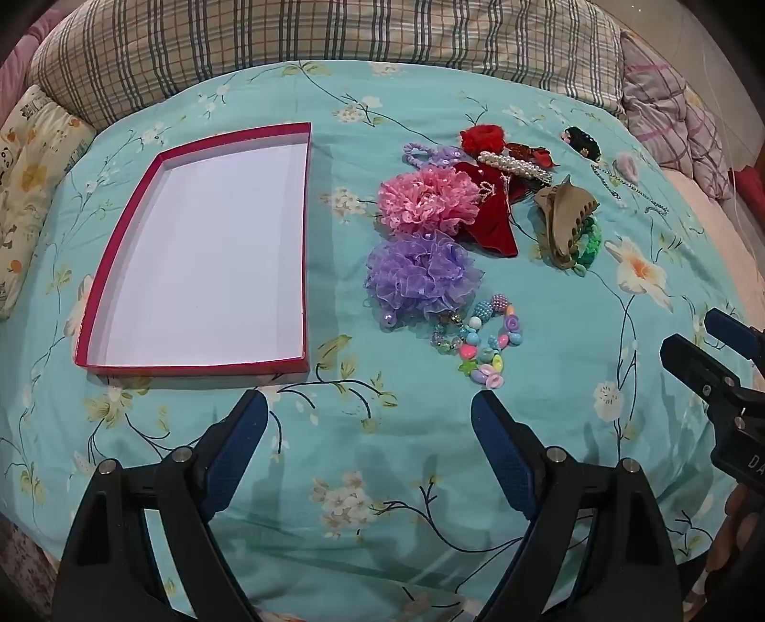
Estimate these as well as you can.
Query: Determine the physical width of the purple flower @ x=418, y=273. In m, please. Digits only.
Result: 0.081
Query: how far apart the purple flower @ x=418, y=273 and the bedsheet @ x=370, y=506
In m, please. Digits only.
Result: 0.156
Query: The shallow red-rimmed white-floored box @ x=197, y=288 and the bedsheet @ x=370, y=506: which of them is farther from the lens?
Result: shallow red-rimmed white-floored box
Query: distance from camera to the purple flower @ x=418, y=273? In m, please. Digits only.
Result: 0.199
